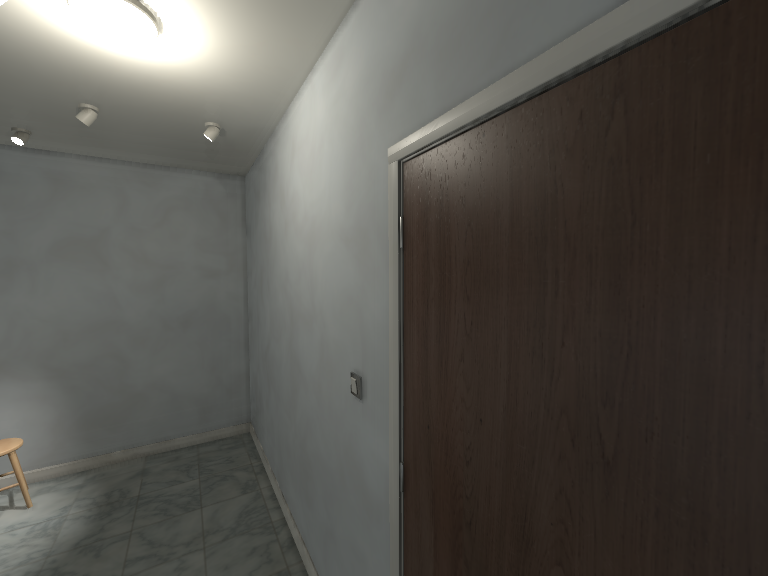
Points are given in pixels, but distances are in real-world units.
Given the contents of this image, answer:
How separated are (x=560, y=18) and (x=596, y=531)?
2.772ft

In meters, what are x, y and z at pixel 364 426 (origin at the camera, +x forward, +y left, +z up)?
(1.230, 0.072, -0.512)

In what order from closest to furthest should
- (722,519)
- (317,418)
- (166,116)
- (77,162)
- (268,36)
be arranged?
(722,519)
(268,36)
(317,418)
(166,116)
(77,162)

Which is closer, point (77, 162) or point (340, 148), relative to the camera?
point (340, 148)

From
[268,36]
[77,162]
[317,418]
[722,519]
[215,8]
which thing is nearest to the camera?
[722,519]

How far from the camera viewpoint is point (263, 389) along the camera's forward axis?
2.874 metres

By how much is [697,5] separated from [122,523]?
3.400m

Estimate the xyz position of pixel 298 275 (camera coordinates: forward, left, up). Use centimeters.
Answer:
(189.2, 48.6, 7.1)

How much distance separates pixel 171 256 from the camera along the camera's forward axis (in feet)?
10.151

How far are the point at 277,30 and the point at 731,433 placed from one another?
1.757 metres

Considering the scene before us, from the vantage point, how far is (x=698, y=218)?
1.371 feet

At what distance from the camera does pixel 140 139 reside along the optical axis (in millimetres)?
2438

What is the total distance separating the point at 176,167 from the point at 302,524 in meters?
3.107

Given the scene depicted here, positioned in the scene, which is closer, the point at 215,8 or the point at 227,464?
the point at 215,8

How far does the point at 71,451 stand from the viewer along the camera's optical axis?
9.144 ft

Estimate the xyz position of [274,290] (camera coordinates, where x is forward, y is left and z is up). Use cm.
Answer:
(241.3, 79.4, -1.8)

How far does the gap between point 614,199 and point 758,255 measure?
174 mm

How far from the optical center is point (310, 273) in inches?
67.33

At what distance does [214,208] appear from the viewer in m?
3.260

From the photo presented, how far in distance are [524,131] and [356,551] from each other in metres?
1.556

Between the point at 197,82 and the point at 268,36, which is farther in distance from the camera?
the point at 197,82

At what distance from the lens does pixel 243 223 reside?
340.0 cm

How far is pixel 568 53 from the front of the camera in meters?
0.535
